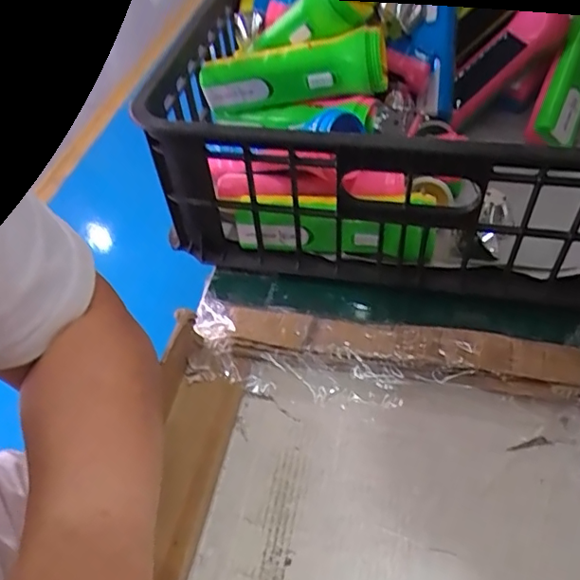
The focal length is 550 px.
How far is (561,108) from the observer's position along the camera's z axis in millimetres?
428

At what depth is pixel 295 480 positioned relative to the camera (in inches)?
13.51

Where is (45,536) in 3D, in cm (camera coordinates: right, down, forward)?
(-9.2, 9.2, 20.7)

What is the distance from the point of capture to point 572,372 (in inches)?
13.95

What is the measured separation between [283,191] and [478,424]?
0.237 m

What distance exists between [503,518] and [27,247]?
30.2 cm

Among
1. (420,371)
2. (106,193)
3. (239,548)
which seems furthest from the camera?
(106,193)

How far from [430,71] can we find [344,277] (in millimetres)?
200

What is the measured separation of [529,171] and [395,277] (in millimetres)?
129

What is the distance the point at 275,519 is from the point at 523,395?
0.177 metres

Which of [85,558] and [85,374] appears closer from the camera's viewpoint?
[85,558]

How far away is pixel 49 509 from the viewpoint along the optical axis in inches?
8.52

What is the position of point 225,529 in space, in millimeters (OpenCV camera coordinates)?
(-38, 142, 328)

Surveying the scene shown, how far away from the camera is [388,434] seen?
0.358 meters

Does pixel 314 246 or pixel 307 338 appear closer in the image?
pixel 307 338

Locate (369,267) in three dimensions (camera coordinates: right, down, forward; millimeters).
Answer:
(63, -18, 441)

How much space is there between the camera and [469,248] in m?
0.424

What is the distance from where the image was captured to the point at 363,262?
0.443 meters

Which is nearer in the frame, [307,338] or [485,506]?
[485,506]

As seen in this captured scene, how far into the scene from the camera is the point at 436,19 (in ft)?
1.679

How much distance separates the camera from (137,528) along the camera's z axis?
0.223 metres

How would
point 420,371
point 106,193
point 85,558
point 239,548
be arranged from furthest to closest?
point 106,193, point 420,371, point 239,548, point 85,558

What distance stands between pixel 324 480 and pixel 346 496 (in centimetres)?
1.6
